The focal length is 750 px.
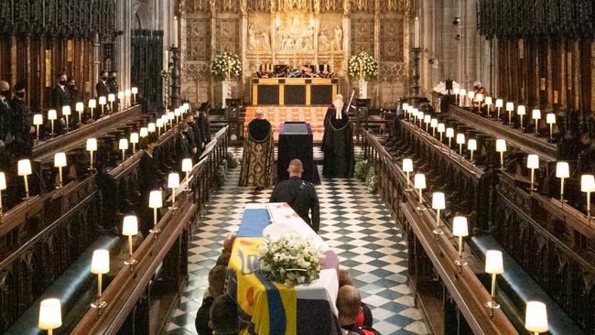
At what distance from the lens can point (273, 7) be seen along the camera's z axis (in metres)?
29.6

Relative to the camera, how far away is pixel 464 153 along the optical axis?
13219 mm

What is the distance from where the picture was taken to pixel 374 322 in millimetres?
8562

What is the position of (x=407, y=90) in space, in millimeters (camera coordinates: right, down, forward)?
(4438, -3112, 30141)

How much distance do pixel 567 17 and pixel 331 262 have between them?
1127 cm

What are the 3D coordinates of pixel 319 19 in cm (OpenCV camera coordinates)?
(89, -590, 2989)

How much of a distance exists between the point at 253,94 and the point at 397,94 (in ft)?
19.8

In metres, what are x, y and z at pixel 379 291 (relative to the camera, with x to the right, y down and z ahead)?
(1.07, 1.61, 9.74)

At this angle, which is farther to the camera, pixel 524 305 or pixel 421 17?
pixel 421 17

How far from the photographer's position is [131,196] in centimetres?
1238

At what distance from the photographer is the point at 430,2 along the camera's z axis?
28734 mm

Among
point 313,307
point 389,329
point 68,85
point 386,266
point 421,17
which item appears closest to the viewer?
point 313,307

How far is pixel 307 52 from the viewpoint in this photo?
29969 millimetres

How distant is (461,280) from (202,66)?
81.3 feet

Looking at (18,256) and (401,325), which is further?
(401,325)

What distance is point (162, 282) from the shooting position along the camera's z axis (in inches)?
364

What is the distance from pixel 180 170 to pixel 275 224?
25.5ft

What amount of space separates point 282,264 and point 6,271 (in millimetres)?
2942

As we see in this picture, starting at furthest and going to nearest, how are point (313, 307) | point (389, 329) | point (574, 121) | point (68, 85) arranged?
1. point (68, 85)
2. point (574, 121)
3. point (389, 329)
4. point (313, 307)

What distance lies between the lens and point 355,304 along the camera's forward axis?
221 inches

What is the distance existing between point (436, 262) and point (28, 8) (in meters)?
11.9

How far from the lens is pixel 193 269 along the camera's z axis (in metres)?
10.7

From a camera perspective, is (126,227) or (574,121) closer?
(126,227)
